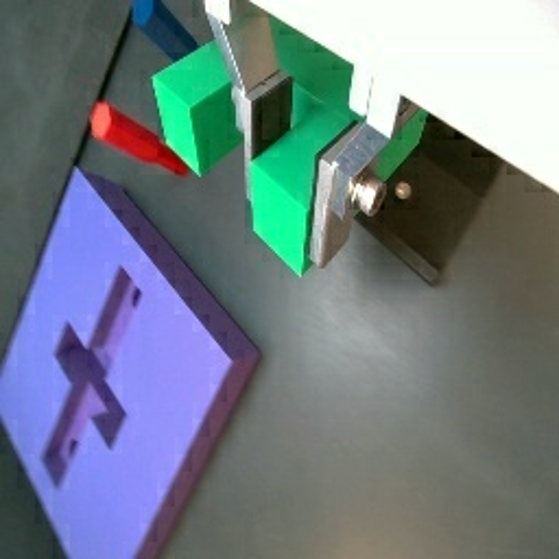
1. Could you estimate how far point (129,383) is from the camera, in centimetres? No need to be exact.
30 centimetres.
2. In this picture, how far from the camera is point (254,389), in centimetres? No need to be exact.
31 centimetres.
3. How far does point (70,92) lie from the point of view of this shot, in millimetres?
397 millimetres.
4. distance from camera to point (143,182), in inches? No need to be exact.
15 inches.
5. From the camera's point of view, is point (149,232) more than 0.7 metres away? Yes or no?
No.
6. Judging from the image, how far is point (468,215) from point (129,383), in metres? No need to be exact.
0.29 metres.
